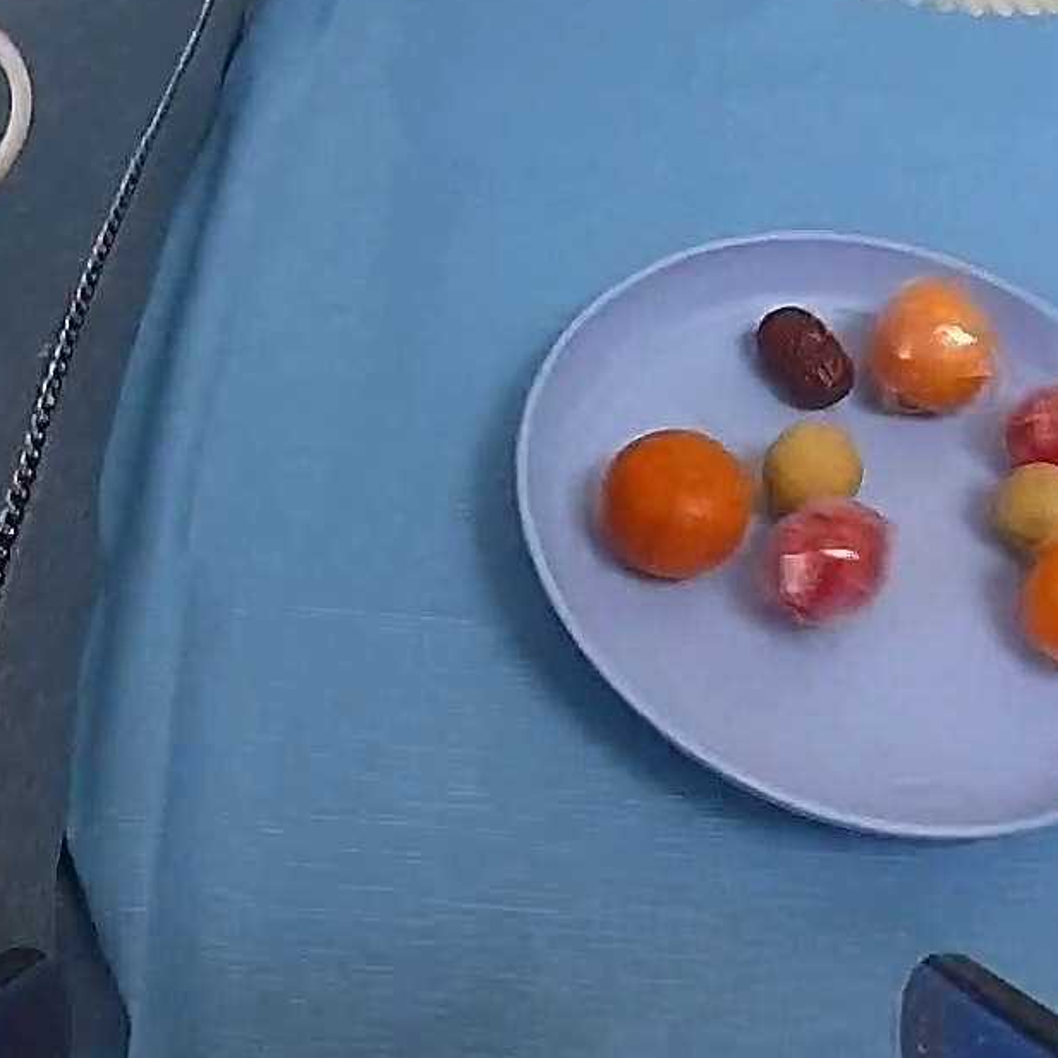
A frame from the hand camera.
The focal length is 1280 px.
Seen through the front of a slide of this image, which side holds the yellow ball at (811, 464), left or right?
Right
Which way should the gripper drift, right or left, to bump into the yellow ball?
Right
